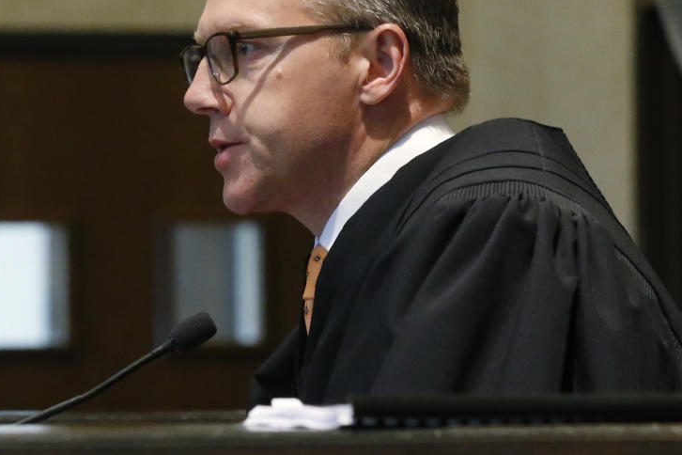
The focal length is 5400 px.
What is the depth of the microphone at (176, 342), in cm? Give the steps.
Edge pixels: (14, 423), (214, 323)
Real size parallel to the image plane: about 16.2 cm
Size in pixels = sqrt((214 - 14)^2 + (423 - 323)^2) = 224 px
Depth = focal length * real size / size in pixels = 5400 * 16.2 / 224 = 390.5 cm
